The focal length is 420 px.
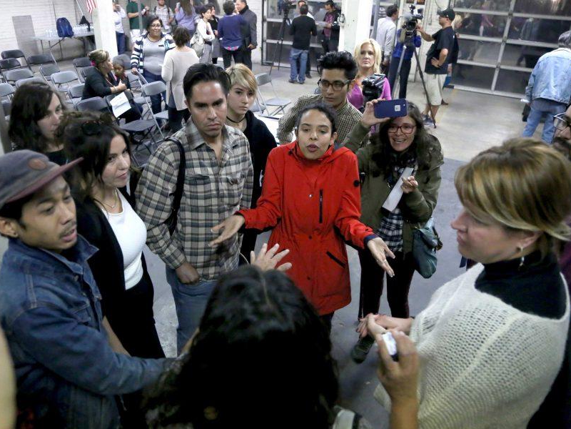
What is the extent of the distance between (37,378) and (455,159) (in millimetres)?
6026

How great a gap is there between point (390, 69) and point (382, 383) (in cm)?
769

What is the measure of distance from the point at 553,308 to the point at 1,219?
4.97 ft

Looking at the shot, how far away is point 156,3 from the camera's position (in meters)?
13.8

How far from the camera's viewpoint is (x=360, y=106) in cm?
376

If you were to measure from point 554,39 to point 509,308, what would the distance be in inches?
418

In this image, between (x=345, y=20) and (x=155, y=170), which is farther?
(x=345, y=20)

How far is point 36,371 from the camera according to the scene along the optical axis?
1220mm

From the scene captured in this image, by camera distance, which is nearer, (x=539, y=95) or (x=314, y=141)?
(x=314, y=141)

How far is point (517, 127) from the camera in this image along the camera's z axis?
777 centimetres

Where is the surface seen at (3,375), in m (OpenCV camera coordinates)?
(-0.50, 0.28, 0.72)

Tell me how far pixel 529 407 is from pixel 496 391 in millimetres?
180

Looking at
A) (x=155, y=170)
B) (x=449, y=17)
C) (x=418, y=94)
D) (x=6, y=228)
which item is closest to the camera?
(x=6, y=228)

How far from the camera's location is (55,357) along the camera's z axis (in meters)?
1.18

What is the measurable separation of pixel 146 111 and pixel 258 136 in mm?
4653

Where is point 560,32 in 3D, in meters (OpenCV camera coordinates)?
(5.92, -3.91, 9.12)

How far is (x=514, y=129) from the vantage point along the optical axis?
7702 millimetres

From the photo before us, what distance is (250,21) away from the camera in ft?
32.1

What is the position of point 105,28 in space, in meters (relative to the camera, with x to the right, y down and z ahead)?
(-3.51, -3.62, 8.01)

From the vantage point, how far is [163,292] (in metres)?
3.29

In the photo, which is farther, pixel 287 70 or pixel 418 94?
pixel 287 70

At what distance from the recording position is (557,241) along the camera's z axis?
1.12 meters

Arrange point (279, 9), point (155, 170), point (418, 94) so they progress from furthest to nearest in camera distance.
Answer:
1. point (279, 9)
2. point (418, 94)
3. point (155, 170)
